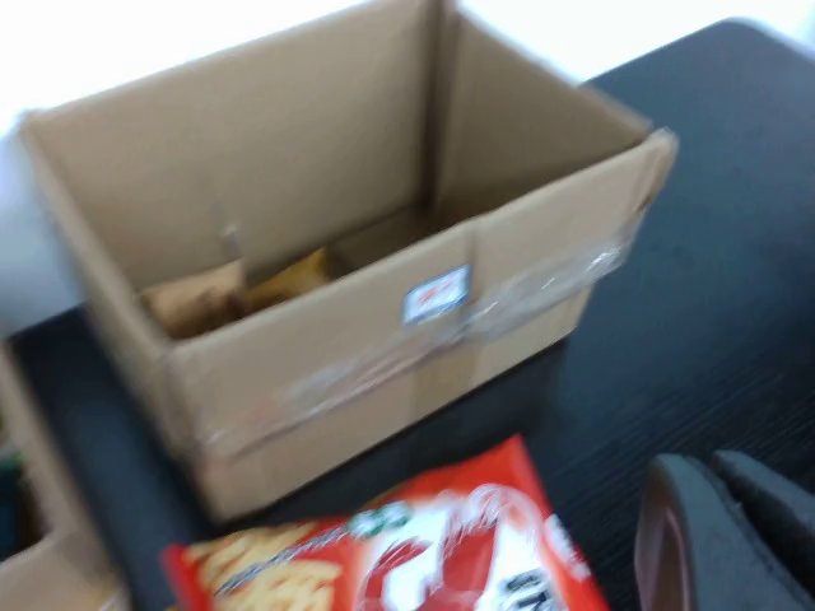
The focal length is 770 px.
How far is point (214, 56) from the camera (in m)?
0.43
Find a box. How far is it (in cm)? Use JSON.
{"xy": [383, 133], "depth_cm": 56.0}
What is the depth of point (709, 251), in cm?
65.8
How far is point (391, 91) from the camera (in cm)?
53.4
